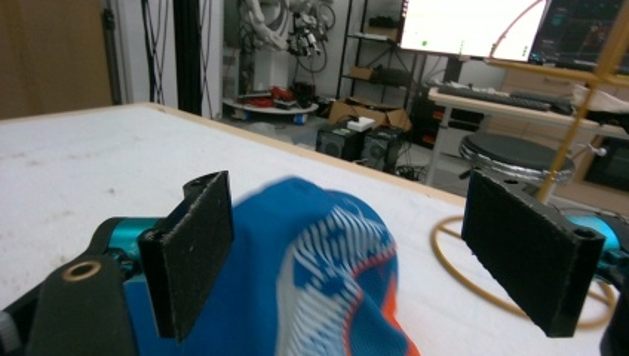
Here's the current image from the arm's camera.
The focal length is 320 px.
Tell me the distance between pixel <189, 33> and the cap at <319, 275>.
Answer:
Approximately 1.454 m
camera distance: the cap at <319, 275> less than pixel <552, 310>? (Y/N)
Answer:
N
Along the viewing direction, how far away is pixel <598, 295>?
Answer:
Approximately 0.286 m
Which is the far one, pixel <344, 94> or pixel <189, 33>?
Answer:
Pixel <344, 94>
